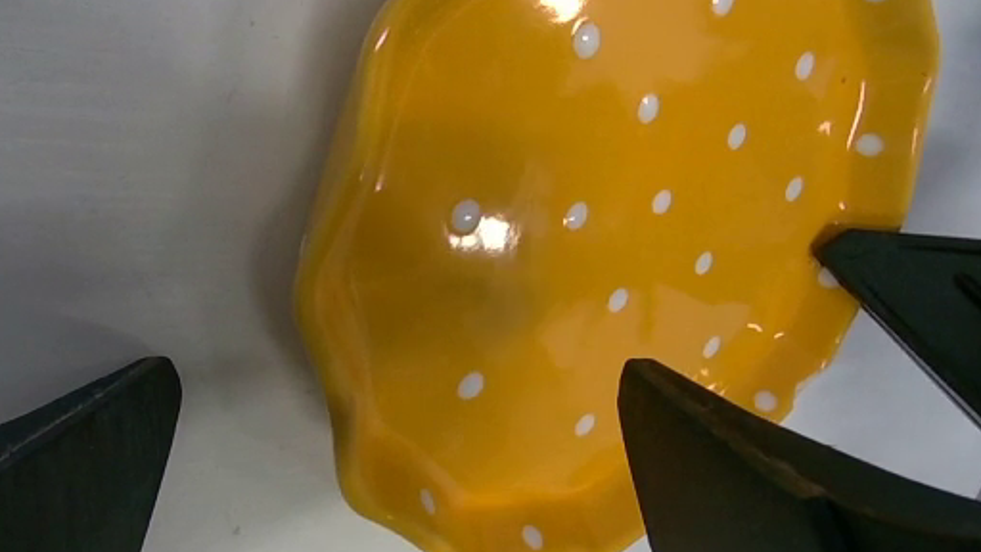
the plate near x=625, y=177 fingertip range (cm) = 7.8
